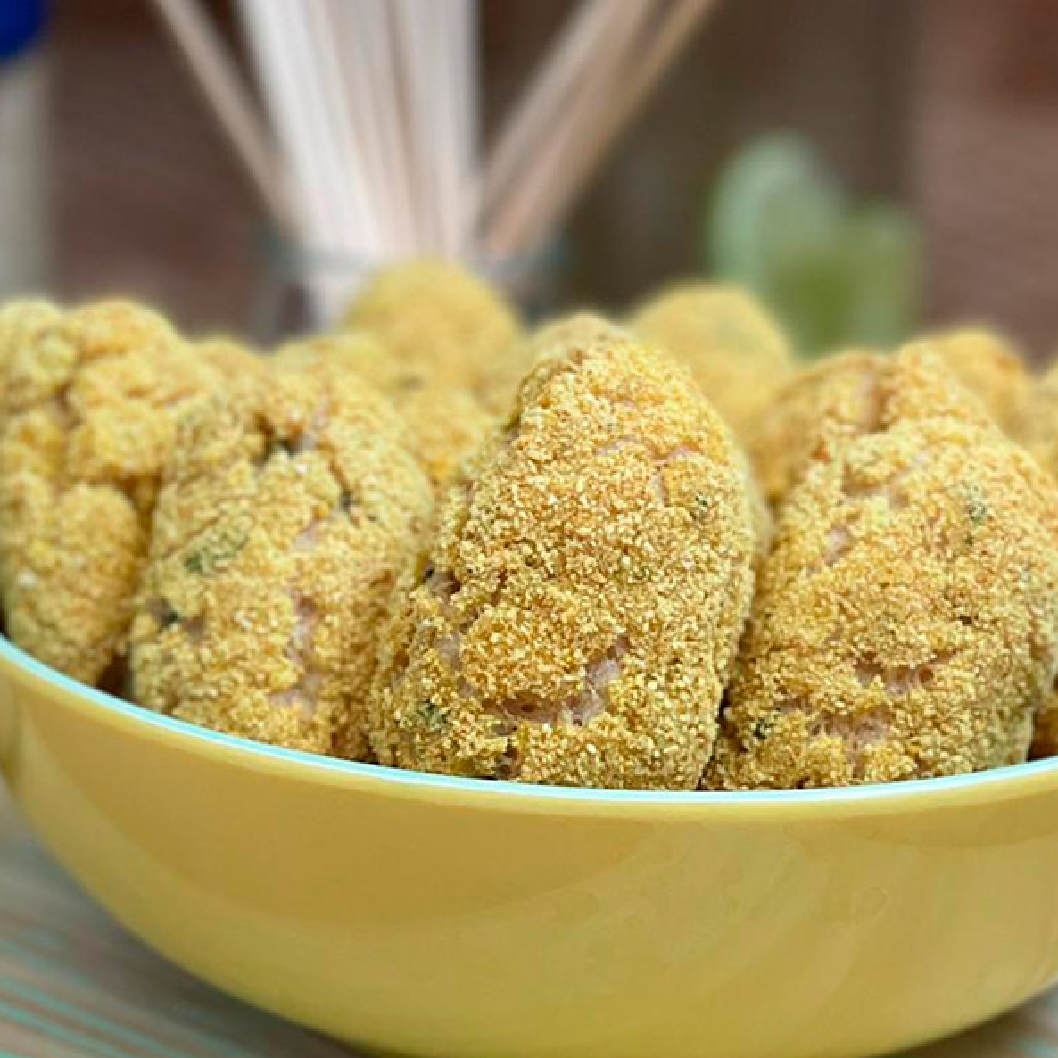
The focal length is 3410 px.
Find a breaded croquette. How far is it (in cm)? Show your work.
Pixel: (577, 587)
Endpoints: (489, 776), (678, 364)
Span in pixels = sqrt((678 - 489)**2 + (776 - 364)**2) = 453 px
Real span ~ 6.5 cm
Distance from the camera = focal length * real span / span in pixels = 3410 * 6.5 / 453 = 48.9 cm
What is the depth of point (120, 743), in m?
0.50
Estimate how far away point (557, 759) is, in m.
0.48
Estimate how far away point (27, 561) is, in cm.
53.2
